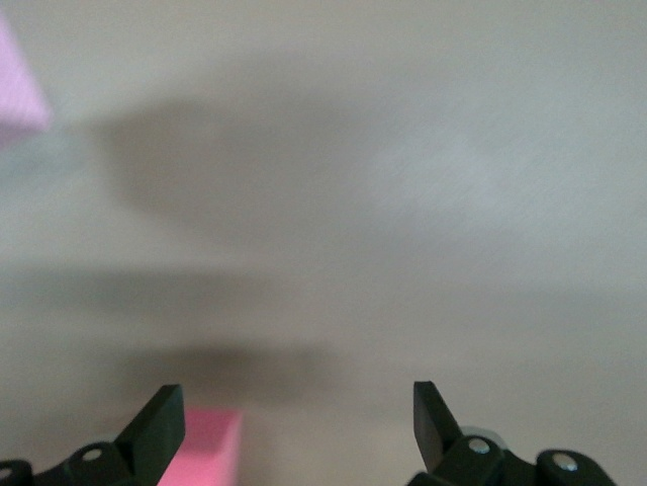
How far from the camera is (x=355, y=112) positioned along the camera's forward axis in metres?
0.28

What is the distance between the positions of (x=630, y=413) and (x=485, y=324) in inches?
5.31

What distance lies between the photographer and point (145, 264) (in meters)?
0.28

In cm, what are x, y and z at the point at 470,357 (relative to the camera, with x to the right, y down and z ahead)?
(10.9, 8.5, 29.3)

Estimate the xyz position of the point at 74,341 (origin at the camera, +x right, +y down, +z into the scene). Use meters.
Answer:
(-0.183, 0.071, 0.282)

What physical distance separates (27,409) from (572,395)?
408 millimetres

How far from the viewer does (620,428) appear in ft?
0.98

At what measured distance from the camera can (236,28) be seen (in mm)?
275

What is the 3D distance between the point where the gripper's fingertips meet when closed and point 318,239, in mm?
136

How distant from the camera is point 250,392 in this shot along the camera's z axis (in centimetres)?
28.8

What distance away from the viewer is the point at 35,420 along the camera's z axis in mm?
285

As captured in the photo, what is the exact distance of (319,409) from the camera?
291mm

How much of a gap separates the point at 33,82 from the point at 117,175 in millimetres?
86

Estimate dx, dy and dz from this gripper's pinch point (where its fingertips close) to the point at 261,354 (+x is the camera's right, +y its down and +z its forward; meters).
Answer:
(-0.037, 0.021, 0.123)

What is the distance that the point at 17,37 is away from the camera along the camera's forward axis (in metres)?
0.27

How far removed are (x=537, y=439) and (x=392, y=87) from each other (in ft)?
0.94

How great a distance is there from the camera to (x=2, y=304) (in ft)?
0.92

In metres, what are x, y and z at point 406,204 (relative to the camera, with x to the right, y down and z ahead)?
(0.059, -0.030, 0.285)

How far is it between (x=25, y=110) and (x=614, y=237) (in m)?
0.44

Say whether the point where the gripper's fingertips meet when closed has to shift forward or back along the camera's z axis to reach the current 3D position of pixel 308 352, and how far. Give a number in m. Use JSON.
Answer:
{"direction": "forward", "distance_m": 0.124}

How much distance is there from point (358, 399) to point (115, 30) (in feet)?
1.04

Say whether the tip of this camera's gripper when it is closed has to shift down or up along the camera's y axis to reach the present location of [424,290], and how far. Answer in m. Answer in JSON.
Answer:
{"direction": "up", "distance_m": 0.026}
